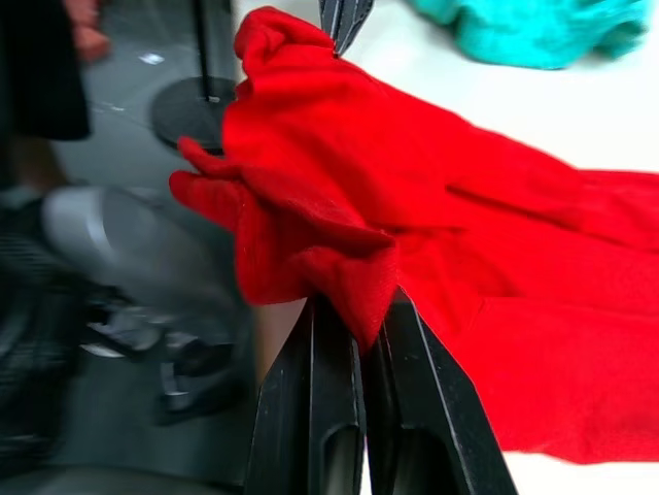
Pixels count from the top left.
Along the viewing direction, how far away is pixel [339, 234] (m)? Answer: about 0.078 m
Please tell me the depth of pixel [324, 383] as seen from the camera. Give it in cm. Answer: about 6.1 cm
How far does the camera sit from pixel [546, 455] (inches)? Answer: about 7.1 in
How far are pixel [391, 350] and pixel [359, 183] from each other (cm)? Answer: about 14.7 cm
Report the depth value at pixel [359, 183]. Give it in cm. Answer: about 20.3 cm
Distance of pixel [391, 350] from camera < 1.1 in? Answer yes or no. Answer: no
